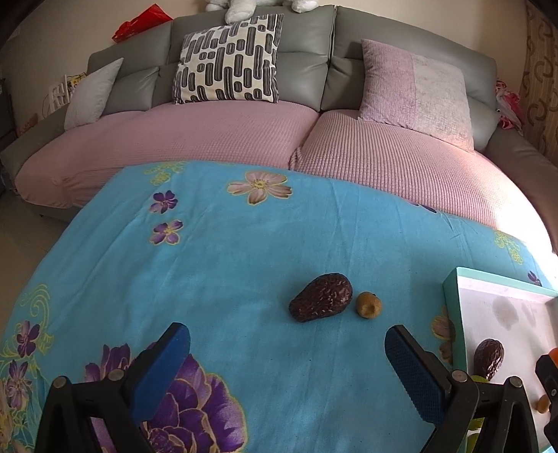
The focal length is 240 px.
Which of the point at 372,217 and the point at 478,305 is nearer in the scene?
the point at 478,305

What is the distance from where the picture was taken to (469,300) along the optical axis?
7.71 inches

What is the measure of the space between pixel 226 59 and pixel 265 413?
882 millimetres

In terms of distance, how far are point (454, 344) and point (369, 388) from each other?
0.098 meters

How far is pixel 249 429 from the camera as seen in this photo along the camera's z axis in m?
0.120

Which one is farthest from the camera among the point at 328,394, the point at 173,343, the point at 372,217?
the point at 372,217

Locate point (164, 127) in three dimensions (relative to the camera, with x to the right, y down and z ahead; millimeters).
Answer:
(-307, -275, 544)

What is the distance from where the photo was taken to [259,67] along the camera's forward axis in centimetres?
65.5

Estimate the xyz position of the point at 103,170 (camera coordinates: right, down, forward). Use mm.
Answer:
(-464, -166, 488)

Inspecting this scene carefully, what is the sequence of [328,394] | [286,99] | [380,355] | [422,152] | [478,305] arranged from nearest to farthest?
[328,394], [380,355], [478,305], [422,152], [286,99]

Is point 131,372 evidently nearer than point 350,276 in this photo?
Yes

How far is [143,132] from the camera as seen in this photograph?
541 millimetres

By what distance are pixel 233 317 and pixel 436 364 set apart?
164mm

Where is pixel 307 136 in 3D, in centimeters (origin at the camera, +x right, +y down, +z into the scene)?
(7.8, -25.6, 62.7)

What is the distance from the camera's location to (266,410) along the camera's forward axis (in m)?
0.132

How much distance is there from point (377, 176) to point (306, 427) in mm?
386

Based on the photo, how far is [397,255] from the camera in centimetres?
24.7

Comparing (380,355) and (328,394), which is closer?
(328,394)

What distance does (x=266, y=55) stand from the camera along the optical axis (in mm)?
656

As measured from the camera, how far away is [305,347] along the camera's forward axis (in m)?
0.173

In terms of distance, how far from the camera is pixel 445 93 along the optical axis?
52.4 centimetres

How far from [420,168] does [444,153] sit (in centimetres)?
16.2

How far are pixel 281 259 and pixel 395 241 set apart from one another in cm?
14.1
